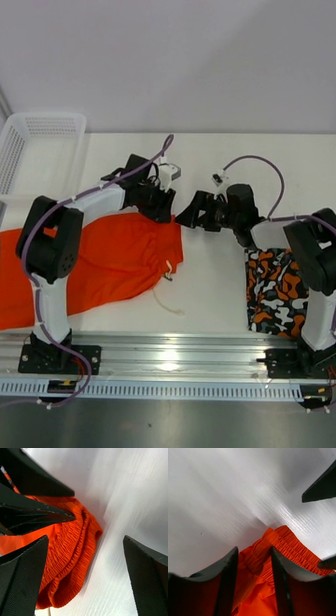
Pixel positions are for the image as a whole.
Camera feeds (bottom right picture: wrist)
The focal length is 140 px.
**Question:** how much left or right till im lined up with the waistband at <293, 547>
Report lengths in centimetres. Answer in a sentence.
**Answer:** Lining my fingers up with the waistband at <293, 547> takes a sideways move of 4.7 cm to the right.

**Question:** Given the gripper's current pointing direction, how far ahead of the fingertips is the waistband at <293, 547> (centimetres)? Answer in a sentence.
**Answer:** Depth-wise, along the approach, the waistband at <293, 547> lies in front of the fingers by 0.9 cm.

